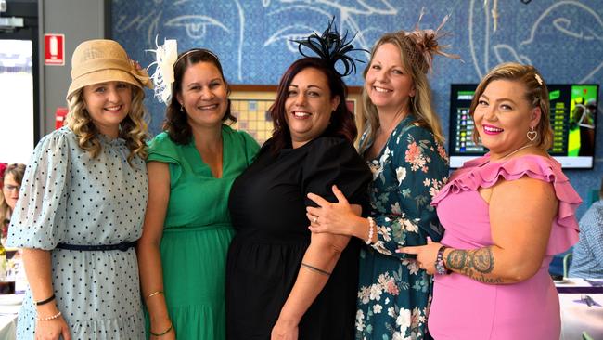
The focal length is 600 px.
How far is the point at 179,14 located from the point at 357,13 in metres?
1.54

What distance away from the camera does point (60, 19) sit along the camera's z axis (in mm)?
4766

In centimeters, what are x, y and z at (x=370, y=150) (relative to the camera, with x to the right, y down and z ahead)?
(26, -7, 226)

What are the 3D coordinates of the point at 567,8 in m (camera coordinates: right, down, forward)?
(2.37, -1.43, 5.32)

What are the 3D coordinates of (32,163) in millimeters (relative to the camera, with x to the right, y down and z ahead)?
(-826, -21, 1830)

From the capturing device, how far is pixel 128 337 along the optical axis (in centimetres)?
199

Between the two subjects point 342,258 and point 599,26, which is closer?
point 342,258

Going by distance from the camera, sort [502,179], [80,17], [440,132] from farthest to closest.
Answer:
1. [80,17]
2. [440,132]
3. [502,179]

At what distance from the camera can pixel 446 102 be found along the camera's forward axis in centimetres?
529

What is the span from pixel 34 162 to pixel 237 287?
0.77 m

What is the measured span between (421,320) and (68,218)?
120 cm

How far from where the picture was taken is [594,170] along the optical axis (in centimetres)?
541

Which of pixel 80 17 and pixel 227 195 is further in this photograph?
pixel 80 17

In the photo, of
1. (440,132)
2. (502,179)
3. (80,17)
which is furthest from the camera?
(80,17)

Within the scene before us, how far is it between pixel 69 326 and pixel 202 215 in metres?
0.56

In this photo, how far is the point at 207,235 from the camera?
2168mm

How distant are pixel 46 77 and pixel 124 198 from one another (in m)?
3.28

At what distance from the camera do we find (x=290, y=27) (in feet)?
17.1

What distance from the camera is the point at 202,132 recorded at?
7.50 ft

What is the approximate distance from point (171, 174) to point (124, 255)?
12.9 inches

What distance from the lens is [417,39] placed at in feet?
7.09

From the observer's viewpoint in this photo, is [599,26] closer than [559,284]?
No

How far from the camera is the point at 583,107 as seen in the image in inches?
208
